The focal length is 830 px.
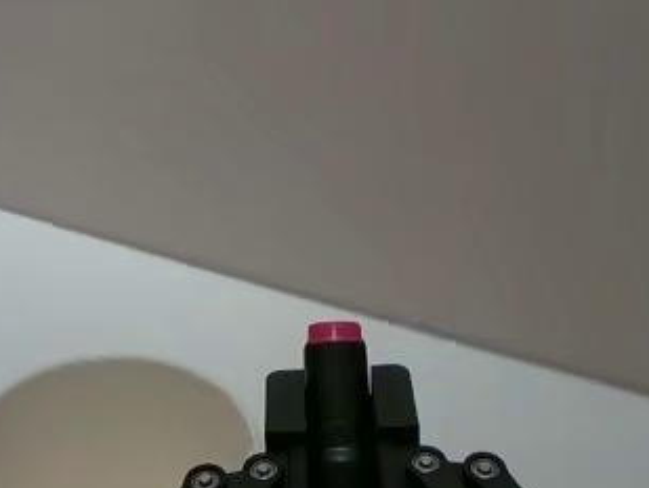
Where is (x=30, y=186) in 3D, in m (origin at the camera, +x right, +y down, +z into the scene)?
(-0.193, -0.038, 0.540)

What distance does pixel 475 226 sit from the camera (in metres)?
0.447

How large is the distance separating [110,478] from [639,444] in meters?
0.277

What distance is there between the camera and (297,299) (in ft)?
1.658

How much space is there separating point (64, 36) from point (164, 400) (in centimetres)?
27.8

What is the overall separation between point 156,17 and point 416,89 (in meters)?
0.150

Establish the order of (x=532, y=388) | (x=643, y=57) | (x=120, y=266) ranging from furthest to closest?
(x=120, y=266) → (x=532, y=388) → (x=643, y=57)

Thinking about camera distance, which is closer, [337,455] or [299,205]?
[337,455]

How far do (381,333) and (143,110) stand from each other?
0.623 ft

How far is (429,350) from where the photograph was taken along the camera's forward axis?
48.0 cm

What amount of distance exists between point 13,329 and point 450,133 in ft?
0.860

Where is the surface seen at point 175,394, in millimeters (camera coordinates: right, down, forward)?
(-49, 48, 276)

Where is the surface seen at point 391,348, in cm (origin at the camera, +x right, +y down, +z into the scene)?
(3.8, 5.8, 47.8)

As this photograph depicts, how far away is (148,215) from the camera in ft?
1.703

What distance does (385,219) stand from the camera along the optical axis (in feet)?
1.522

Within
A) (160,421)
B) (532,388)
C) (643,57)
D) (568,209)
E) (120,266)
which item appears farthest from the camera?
(120,266)

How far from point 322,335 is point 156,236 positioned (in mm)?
368

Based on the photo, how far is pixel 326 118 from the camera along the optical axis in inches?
17.46

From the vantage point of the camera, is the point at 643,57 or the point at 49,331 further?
the point at 49,331

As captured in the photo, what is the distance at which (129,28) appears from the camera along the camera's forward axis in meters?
0.454

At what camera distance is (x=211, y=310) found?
0.492 metres

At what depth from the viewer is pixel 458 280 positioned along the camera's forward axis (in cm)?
46.8

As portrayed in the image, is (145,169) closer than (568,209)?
No
